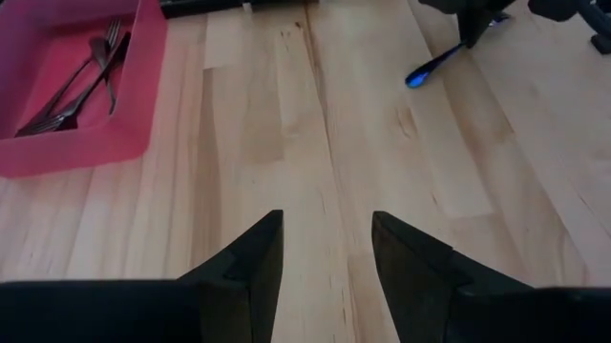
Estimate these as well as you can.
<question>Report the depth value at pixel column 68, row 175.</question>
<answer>13.1 in</answer>
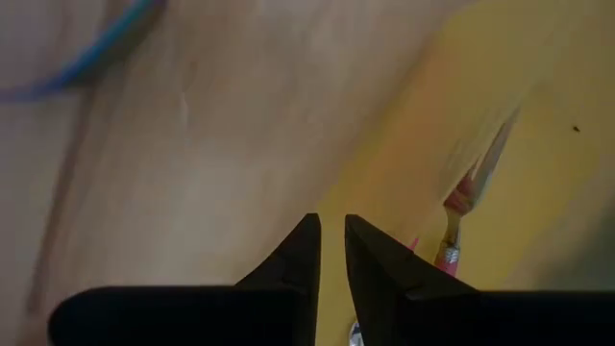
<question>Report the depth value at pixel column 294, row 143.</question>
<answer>5.9 in</answer>
